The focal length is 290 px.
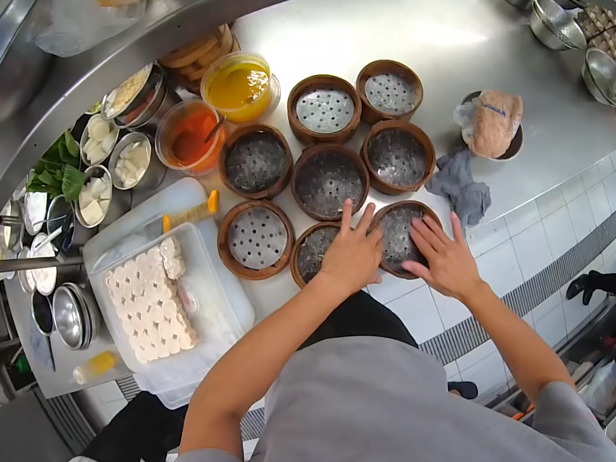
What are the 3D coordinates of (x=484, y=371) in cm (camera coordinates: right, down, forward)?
(99.2, 82.1, 128.3)

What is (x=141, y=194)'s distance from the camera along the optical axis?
1.974ft

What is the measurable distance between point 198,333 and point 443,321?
124.2 centimetres

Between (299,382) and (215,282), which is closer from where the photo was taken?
(299,382)

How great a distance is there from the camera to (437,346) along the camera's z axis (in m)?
1.273

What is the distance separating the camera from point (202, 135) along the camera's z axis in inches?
21.93

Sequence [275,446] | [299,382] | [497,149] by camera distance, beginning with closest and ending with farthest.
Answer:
[275,446], [299,382], [497,149]

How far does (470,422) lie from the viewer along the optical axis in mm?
196

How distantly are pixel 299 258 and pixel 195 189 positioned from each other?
0.860ft

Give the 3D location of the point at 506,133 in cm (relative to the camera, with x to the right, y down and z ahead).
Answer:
(40.3, -21.1, 46.9)

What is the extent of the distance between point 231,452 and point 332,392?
0.148 meters

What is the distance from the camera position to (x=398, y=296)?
1396mm

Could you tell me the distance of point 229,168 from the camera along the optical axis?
0.550m

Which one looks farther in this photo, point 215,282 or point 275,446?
point 215,282

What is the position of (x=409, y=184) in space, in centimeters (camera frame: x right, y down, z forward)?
(19.8, -9.3, 54.0)

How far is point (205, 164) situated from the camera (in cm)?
58.1

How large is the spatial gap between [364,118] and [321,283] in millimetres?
384

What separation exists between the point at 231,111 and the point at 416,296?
1270mm

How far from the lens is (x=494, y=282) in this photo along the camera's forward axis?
4.390 feet

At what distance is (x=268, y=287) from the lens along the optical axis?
0.559 metres

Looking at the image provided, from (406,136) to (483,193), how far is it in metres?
0.208

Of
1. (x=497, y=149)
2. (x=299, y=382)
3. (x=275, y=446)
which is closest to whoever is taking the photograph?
(x=275, y=446)
